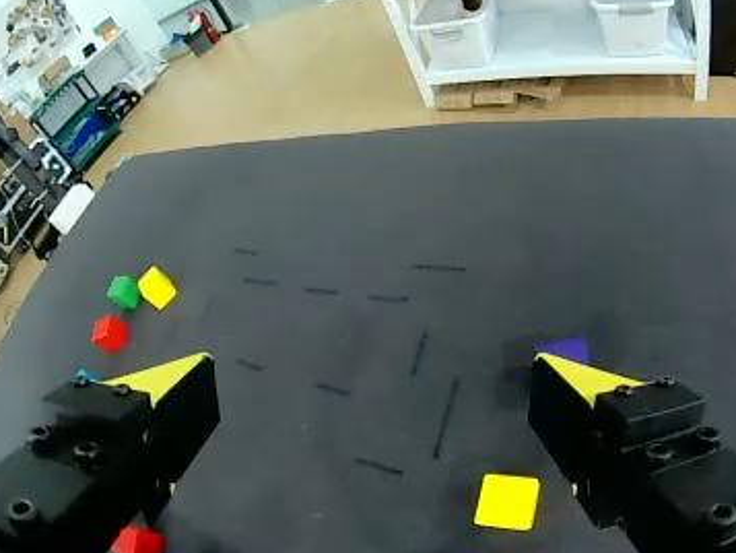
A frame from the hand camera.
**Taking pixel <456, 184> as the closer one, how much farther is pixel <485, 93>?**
Roughly 113.5 cm.

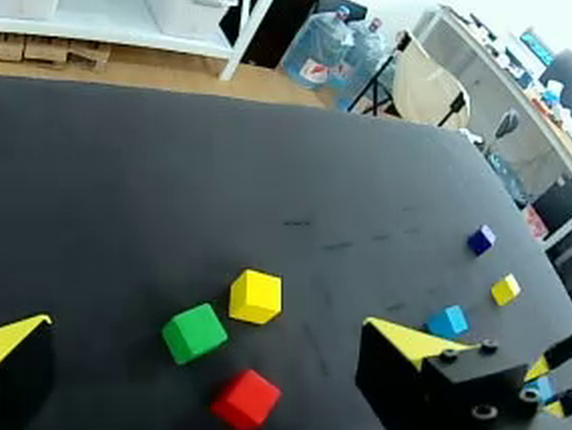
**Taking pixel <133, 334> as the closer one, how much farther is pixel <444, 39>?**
Roughly 280.4 cm.

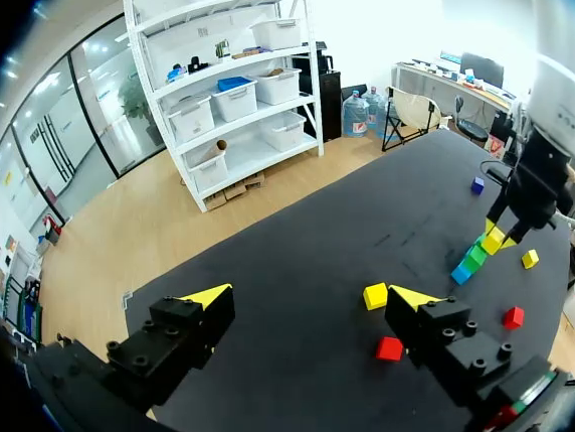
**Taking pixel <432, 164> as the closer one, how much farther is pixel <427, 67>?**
Roughly 118.6 cm.

